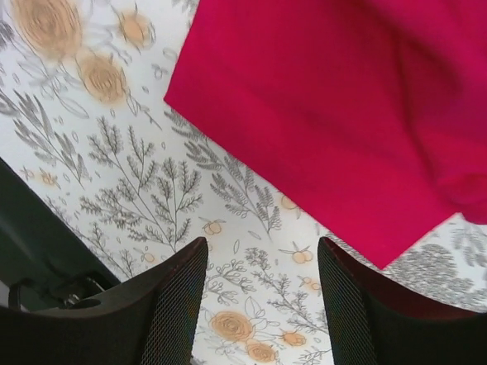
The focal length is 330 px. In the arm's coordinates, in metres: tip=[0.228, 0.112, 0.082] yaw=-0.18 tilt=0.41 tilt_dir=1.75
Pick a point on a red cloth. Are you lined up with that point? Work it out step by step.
Red cloth: pixel (381, 111)
Spot straight below the gripper: (279, 181)
Error right in the picture: about 0.056 m
Error up in the picture: about 0.048 m
Picture right, in the arm's axes = (cos(yaw), sin(yaw)) = (cos(-0.18), sin(-0.18)) = (0.984, -0.179)
Picture up, in the arm's axes = (-sin(yaw), cos(yaw)) = (0.179, 0.984)
Move = error right * picture right + error up * picture up = 0.056 * (0.984, -0.179) + 0.048 * (0.179, 0.984) = (0.064, 0.037) m
Target = tip + move = (0.228, 0.112) + (0.064, 0.037) = (0.292, 0.149) m
Distance to move = sqrt(0.064^2 + 0.037^2) = 0.074 m
Lined up (within 0.02 m)? 0.074 >= 0.02, so no
